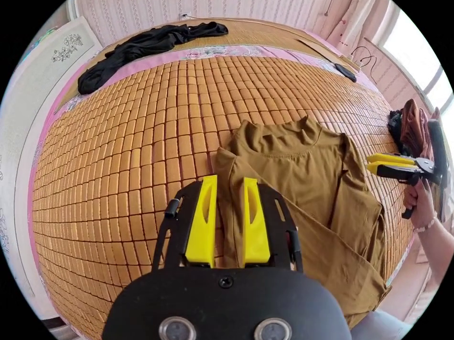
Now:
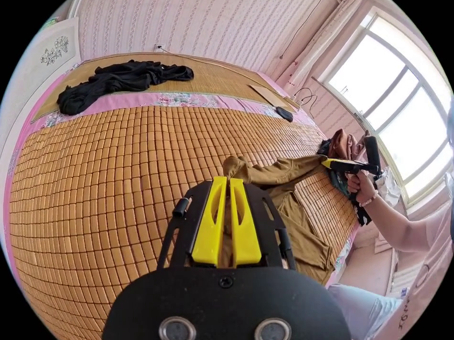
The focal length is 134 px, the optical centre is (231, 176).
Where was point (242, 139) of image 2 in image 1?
[301, 92]
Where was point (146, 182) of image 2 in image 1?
[161, 150]
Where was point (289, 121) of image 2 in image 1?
[353, 80]
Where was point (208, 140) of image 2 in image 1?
[253, 90]
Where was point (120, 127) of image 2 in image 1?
[137, 89]
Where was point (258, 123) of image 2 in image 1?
[319, 77]
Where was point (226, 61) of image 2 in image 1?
[265, 19]
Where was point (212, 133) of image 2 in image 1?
[259, 83]
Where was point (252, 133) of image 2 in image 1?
[313, 87]
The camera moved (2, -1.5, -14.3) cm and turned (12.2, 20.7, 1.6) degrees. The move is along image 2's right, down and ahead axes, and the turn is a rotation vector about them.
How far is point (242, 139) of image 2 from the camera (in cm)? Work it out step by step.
Same point in image 1: (301, 92)
Lens distortion: too large to triangulate
Depth ≈ 55.2 cm
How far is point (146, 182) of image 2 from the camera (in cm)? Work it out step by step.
Same point in image 1: (161, 150)
Lens distortion: too large to triangulate
Depth ≈ 30.8 cm
